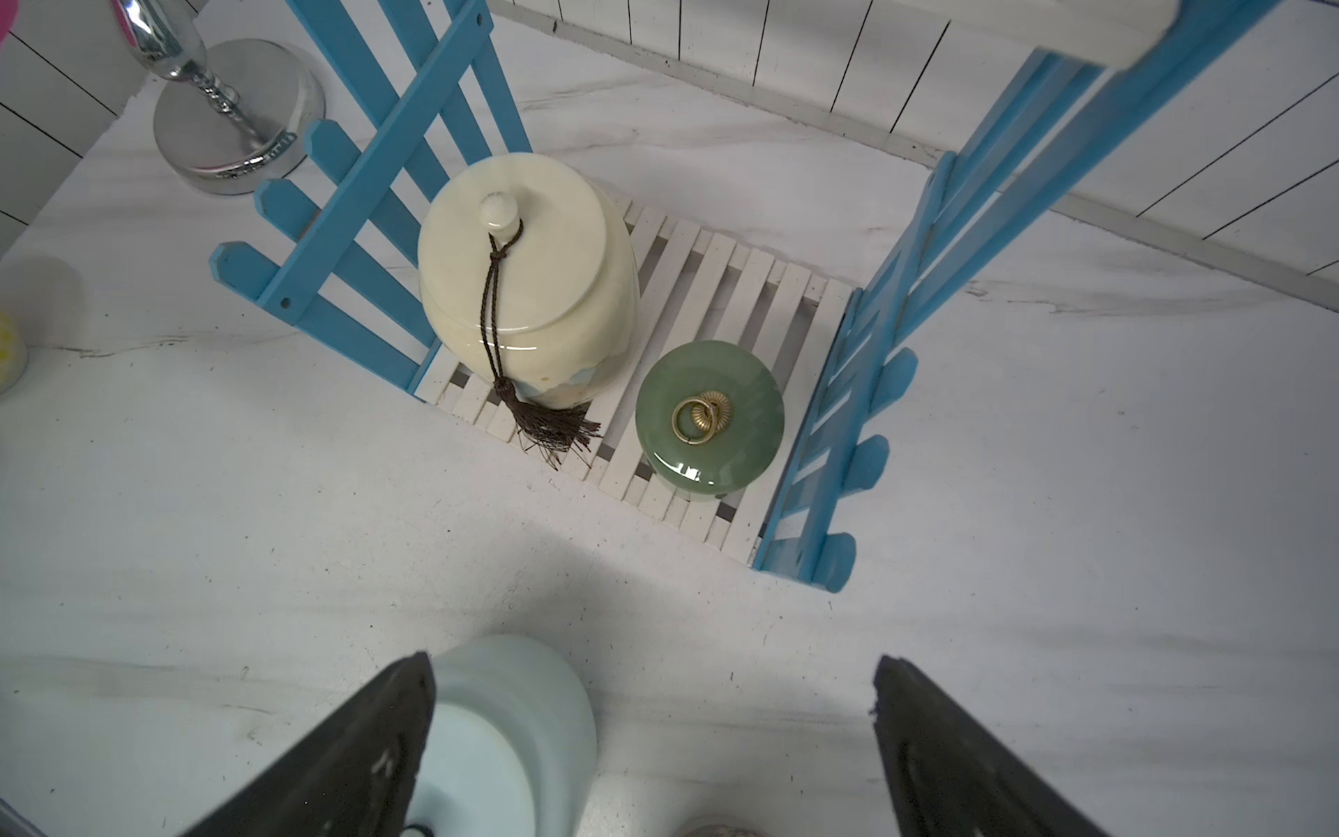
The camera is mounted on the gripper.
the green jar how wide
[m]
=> 0.078
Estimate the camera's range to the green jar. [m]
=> 0.245
